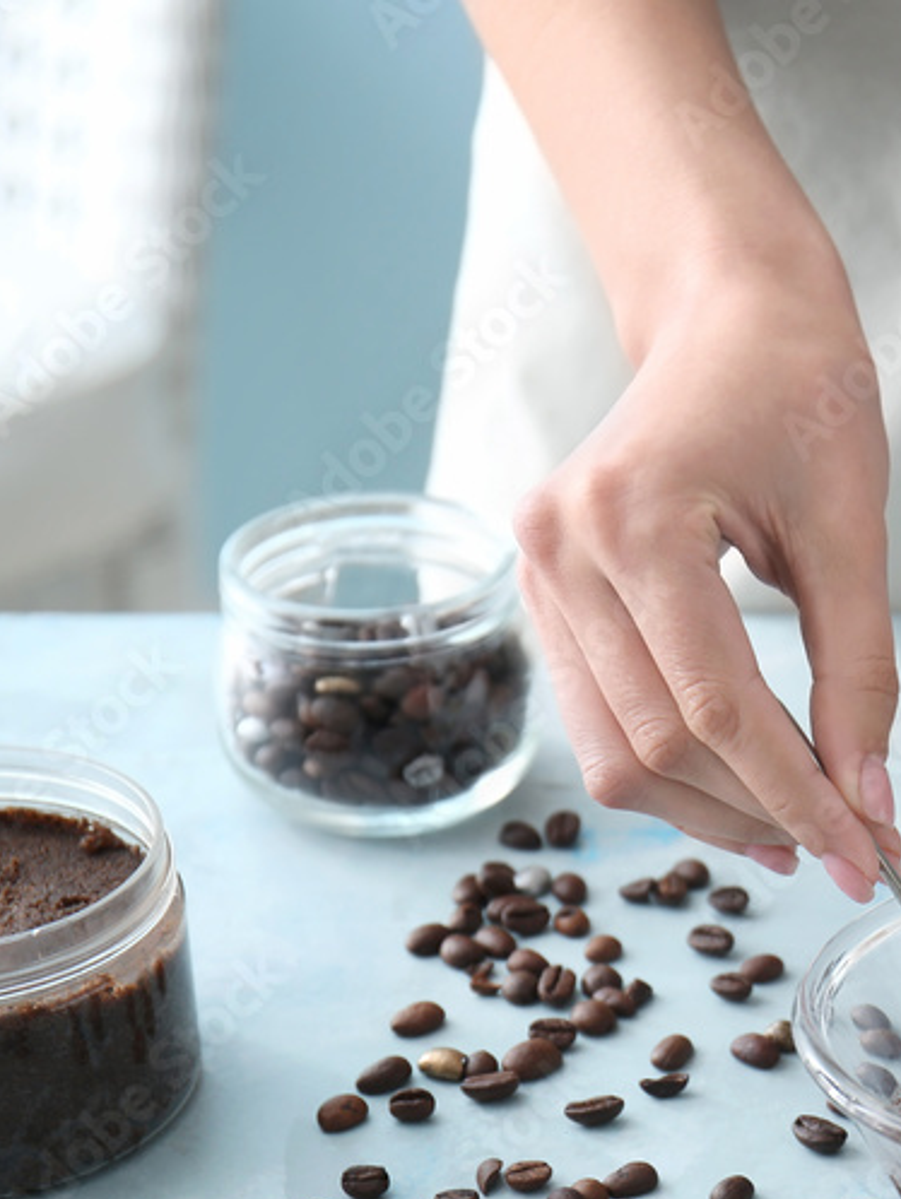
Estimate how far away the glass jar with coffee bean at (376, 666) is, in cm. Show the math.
Endpoints: (374, 493), (374, 837)
Physical span ≈ 9.1 cm
Span in pixels = 837 - 493 = 344 px
Focal length ≈ 4550 px
Distance = focal length · physical span / span in pixels = 4550 · 9.1 / 344 = 120.4 cm
